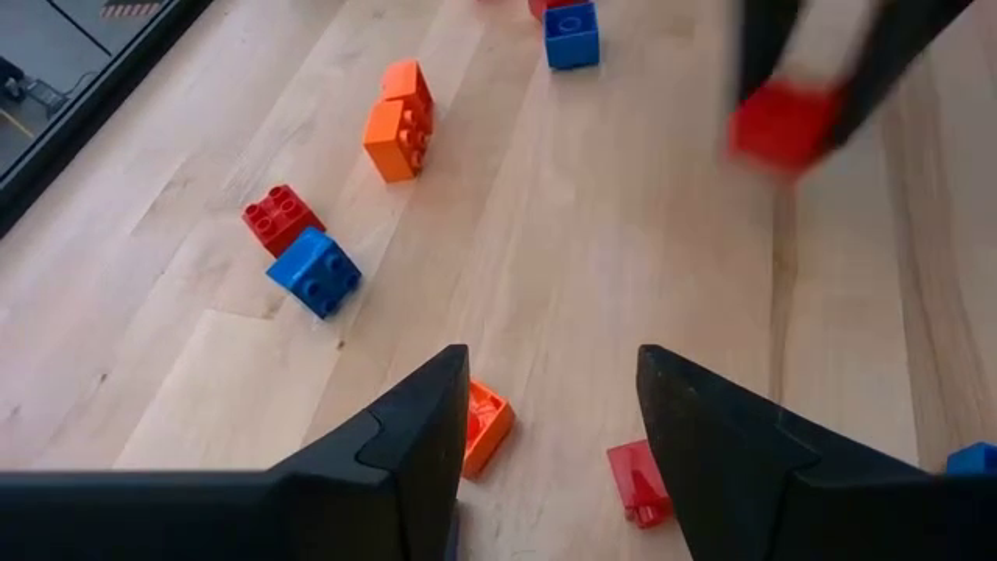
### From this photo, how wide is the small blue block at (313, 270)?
3.5 centimeters

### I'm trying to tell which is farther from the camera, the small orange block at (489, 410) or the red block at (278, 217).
the red block

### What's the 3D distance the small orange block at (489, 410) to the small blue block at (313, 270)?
10.9 centimeters

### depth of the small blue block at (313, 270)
23.7 centimeters

